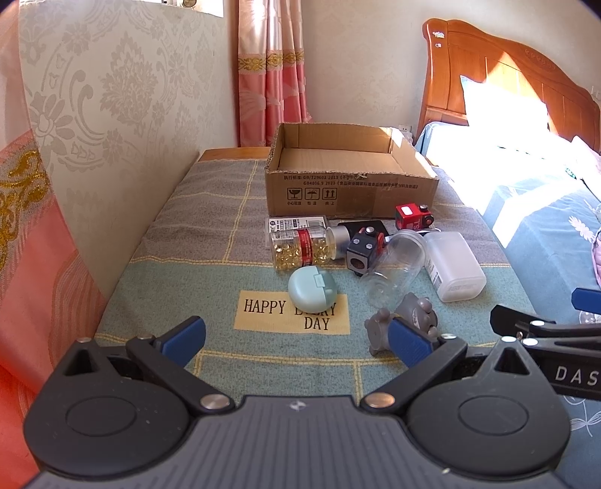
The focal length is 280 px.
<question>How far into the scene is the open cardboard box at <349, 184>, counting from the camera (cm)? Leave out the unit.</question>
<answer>37.1</answer>
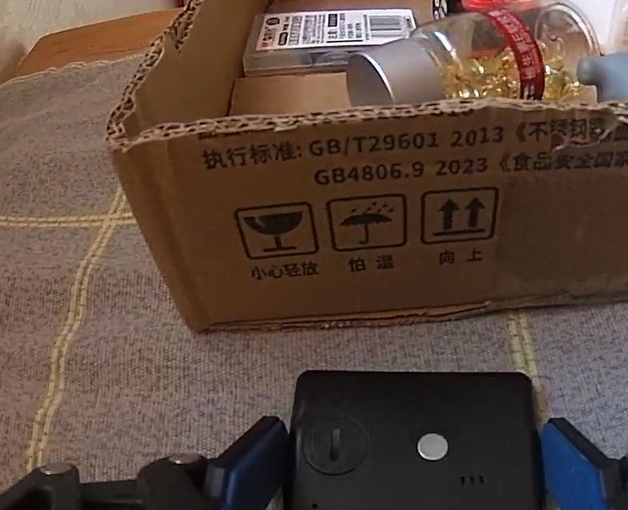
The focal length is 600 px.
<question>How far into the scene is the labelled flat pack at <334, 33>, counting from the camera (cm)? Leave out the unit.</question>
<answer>27.8</answer>
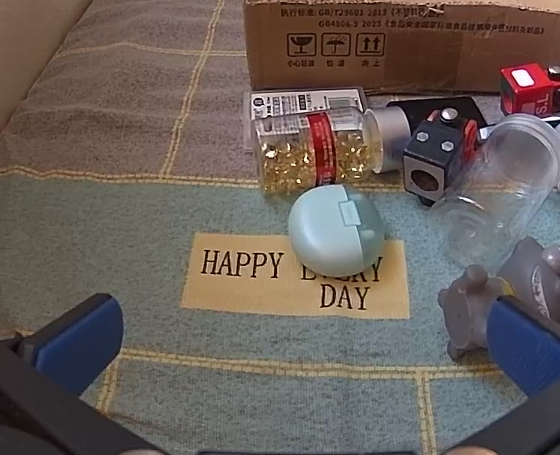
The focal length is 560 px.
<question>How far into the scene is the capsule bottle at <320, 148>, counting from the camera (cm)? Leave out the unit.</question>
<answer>31.5</answer>
